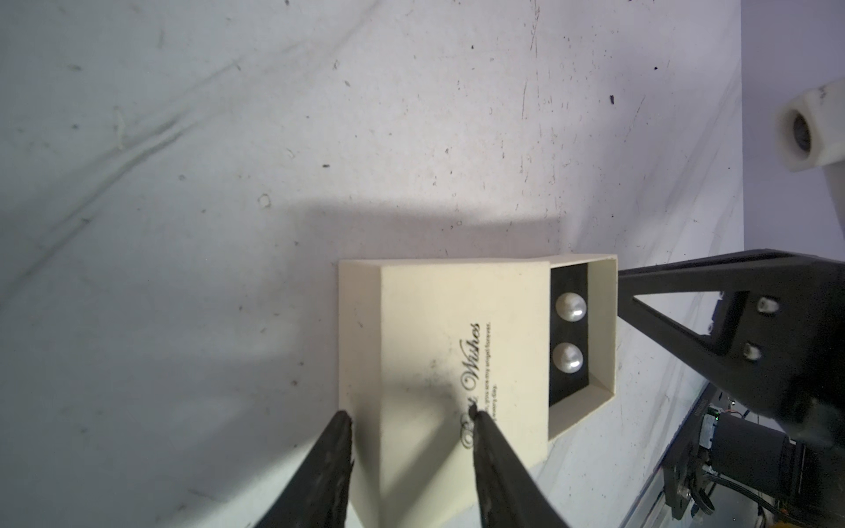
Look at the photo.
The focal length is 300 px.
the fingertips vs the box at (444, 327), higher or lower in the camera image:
lower
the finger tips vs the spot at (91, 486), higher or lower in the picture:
higher
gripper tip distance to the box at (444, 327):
3.2 cm
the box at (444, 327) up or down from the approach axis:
up
